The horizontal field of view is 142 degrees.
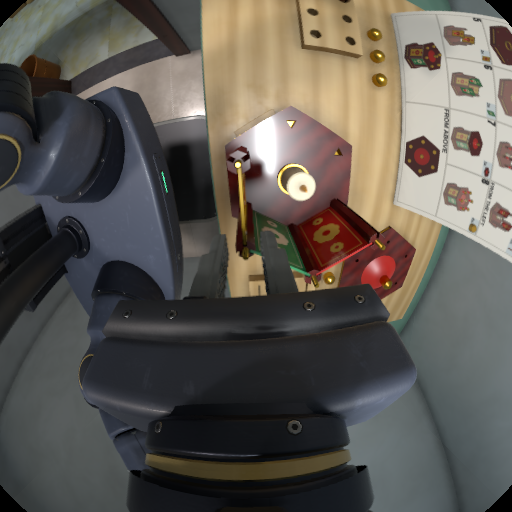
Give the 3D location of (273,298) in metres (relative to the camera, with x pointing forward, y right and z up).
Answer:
(0.076, 0.007, -0.016)

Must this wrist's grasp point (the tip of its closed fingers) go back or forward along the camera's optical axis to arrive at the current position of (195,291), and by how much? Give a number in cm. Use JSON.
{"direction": "back", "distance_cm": 6.3}

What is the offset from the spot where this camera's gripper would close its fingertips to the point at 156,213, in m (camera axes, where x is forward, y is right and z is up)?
(0.117, -0.139, 0.054)

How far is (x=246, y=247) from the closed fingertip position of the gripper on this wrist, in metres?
0.041

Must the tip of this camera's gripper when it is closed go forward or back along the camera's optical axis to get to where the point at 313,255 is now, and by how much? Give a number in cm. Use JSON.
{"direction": "forward", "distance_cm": 9.2}

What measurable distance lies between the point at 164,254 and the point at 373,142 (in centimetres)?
41.3

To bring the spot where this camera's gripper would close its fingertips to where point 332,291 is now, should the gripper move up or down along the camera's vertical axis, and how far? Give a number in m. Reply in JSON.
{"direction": "down", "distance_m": 0.024}

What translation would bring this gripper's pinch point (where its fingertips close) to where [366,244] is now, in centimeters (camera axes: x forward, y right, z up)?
(4.9, 13.5, 0.3)

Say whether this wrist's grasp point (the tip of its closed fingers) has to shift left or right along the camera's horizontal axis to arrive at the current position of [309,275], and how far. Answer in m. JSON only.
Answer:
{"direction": "right", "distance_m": 0.070}

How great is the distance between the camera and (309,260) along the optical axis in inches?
9.42

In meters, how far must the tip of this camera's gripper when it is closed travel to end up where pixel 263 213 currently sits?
0.171

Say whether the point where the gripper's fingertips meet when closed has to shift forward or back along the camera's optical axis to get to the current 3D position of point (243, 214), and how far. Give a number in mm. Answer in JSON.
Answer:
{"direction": "forward", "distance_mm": 25}

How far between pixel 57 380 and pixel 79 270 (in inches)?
29.08

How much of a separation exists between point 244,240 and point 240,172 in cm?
6.6

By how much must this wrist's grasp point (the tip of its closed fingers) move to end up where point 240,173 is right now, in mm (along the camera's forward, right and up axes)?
(4, -4, 61)

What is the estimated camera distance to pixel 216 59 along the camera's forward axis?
0.212 meters

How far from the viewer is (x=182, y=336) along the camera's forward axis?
2.44 inches

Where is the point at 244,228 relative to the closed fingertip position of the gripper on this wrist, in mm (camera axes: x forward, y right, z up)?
(32, -2, 16)

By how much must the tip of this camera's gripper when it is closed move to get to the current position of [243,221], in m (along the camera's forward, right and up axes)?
(0.028, -0.002, 0.022)

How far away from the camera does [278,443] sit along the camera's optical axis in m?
0.029
